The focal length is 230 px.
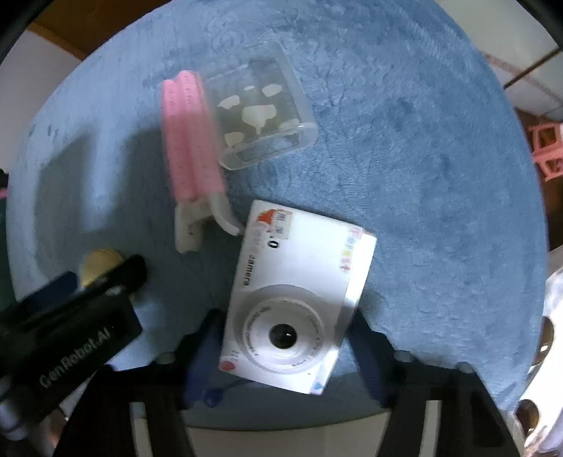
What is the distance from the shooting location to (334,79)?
0.357 feet

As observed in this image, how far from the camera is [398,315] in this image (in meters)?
0.104

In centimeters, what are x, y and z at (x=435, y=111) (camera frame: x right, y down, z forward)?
(9.2, -7.5, 10.3)

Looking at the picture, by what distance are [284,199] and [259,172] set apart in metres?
0.018

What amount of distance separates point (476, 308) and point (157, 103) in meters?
0.244

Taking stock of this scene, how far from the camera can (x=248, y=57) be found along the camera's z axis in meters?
0.114

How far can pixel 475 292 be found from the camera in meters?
0.099

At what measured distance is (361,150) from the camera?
0.352 ft

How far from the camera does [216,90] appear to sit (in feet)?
0.378

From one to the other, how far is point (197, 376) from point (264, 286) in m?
0.046

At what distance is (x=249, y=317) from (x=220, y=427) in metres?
0.109

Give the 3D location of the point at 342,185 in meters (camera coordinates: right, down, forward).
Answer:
(0.030, -0.021, 0.108)

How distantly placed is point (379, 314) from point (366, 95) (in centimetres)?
12.0

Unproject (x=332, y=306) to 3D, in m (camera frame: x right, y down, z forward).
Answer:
(0.021, 0.033, 0.090)

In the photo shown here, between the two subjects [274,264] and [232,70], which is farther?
[232,70]

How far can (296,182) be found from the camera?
0.110 metres

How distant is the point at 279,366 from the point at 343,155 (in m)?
0.104

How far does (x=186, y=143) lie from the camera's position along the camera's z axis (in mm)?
92

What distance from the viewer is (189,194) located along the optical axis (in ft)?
0.302
